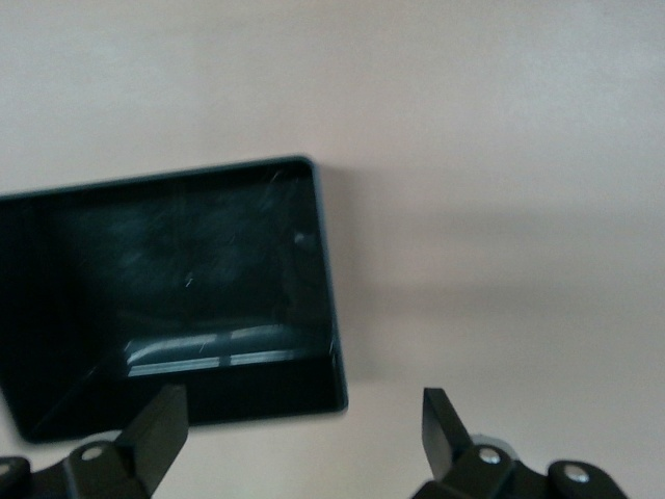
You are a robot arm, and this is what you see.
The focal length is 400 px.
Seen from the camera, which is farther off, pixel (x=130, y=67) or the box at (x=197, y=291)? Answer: The box at (x=197, y=291).
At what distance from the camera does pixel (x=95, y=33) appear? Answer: 14.7 in.
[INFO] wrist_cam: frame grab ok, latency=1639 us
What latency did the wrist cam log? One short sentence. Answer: The logged latency was 1639 us.
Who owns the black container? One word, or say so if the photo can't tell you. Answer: Unknown
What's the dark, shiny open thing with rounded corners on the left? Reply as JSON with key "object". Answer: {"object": "tray"}
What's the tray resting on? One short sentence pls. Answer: The tray is resting on a pale, smooth surface.
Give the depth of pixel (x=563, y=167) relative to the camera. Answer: 16.3 in.
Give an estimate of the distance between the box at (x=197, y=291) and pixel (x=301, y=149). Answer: 7.6 in.
